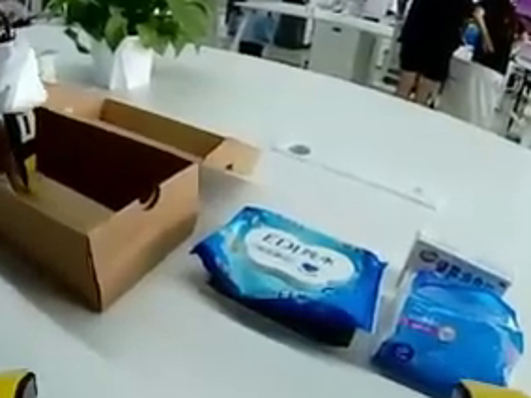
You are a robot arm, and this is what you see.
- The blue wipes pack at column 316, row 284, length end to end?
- Best guess, 16.7 centimeters.
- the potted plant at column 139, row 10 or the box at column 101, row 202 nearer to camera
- The box is the nearer one.
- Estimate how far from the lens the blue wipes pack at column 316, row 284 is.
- Close to 33.6 centimeters.
